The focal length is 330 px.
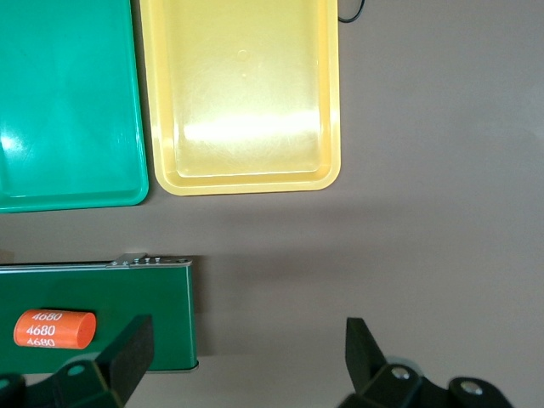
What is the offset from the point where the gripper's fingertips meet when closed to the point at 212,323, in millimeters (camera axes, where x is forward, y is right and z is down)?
(360, -87, 129)

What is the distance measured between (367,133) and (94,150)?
16.03 inches

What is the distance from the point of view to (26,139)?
19.21 inches

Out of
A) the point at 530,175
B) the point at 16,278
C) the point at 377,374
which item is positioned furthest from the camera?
the point at 530,175

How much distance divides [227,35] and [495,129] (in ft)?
1.367

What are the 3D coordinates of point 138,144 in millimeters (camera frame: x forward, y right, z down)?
(473, -196, -89)

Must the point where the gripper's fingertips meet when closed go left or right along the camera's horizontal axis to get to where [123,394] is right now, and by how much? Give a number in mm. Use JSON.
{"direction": "left", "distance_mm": 45}

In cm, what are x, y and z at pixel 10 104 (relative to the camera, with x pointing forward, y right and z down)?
(48.2, -39.0, -14.9)

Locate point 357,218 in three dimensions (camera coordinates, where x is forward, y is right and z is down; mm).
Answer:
(501, 127, 19)

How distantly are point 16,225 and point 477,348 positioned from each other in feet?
2.483

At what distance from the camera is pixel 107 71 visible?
18.67 inches

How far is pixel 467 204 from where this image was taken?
499 mm

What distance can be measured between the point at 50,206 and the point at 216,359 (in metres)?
0.347

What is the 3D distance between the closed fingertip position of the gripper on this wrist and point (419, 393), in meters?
0.086

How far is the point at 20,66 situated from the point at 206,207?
0.338 meters

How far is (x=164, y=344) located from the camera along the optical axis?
45.9 cm

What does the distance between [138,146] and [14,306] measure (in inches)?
10.99

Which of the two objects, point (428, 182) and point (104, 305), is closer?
point (104, 305)

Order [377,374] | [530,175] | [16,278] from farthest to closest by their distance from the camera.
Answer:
[530,175] → [16,278] → [377,374]

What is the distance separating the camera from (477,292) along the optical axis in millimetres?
517

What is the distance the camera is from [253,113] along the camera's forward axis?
1.581ft

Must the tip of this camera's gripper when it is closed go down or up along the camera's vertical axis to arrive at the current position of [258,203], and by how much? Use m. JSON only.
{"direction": "up", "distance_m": 0.063}

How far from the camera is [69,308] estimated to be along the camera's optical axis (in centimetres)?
45.3

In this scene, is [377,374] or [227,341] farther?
[227,341]

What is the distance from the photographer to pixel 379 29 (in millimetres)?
467

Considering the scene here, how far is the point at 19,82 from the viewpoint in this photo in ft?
1.567
